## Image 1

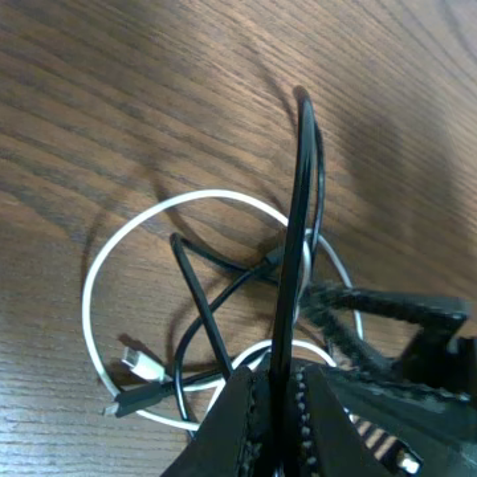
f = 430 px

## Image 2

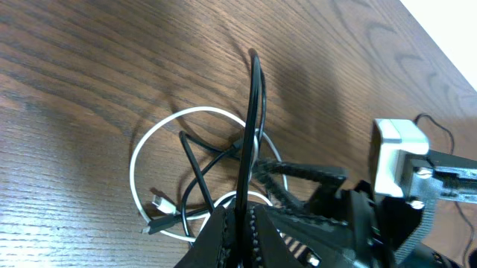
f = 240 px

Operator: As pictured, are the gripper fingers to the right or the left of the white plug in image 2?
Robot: right
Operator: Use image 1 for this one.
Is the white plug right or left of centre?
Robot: left
